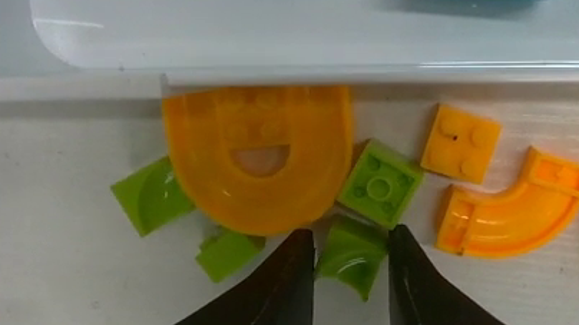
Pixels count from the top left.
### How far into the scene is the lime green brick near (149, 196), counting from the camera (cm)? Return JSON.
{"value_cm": 15.1}

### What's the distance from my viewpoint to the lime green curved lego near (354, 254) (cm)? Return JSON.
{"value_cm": 14.9}

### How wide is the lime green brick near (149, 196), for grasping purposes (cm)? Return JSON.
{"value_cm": 1.6}

